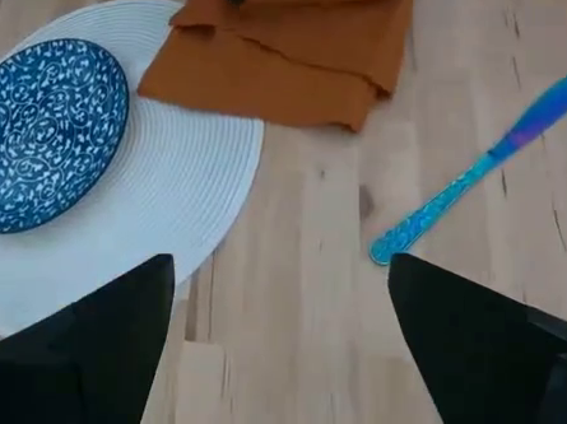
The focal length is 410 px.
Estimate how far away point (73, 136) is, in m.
0.40
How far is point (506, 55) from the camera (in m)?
0.32
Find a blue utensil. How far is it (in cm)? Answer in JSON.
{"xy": [566, 93], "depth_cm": 30.0}
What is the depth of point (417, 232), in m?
0.29
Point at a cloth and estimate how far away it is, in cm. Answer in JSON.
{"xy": [286, 59], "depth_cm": 37.2}
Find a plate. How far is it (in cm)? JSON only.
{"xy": [40, 124], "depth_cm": 41.5}
